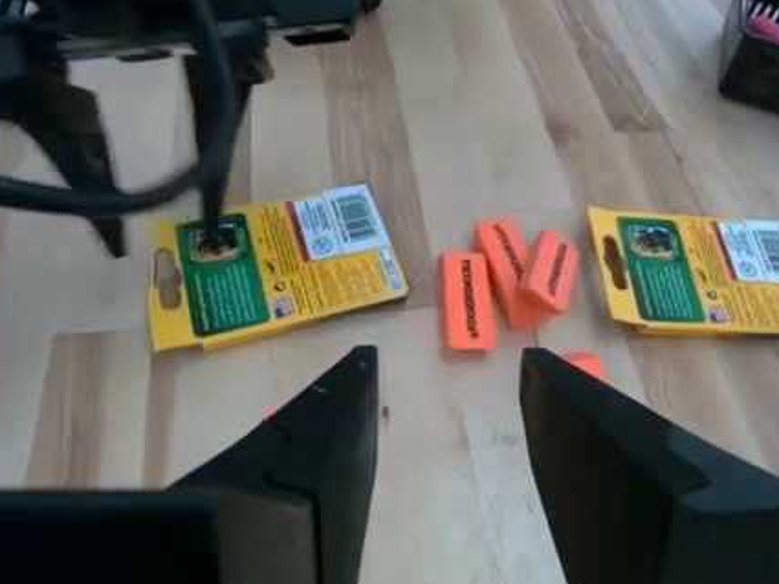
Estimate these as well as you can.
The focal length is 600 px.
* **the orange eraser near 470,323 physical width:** 2.3 centimetres
